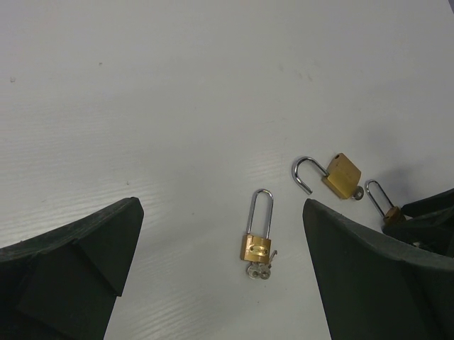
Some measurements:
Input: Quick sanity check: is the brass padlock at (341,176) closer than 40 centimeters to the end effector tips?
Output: yes
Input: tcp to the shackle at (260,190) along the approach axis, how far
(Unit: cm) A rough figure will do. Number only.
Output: 10
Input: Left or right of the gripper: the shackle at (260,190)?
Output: right
